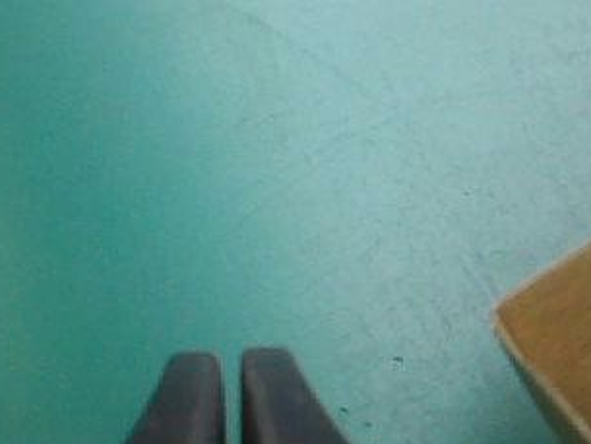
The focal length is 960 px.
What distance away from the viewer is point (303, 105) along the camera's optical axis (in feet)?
1.368

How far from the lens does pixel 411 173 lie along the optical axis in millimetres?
405

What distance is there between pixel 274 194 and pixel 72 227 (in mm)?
88

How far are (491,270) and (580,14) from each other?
0.120 m

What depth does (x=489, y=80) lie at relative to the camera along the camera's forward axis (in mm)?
413

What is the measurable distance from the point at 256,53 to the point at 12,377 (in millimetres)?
175

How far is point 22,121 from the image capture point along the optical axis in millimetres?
426

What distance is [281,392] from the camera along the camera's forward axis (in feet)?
0.342

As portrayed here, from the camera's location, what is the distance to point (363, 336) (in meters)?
0.387

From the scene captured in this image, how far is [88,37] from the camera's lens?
435 mm

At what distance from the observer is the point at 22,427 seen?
1.265ft

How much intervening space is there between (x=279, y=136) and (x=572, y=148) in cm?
12.0

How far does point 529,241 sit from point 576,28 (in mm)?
97

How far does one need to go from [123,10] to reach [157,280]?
0.430 feet

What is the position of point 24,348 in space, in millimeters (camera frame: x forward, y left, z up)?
(395, 113, -53)

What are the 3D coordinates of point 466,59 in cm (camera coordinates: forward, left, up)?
(41.7, -7.3, 7.0)

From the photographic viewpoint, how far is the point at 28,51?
436 mm

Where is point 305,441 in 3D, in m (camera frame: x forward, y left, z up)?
(0.094, -0.001, -0.021)
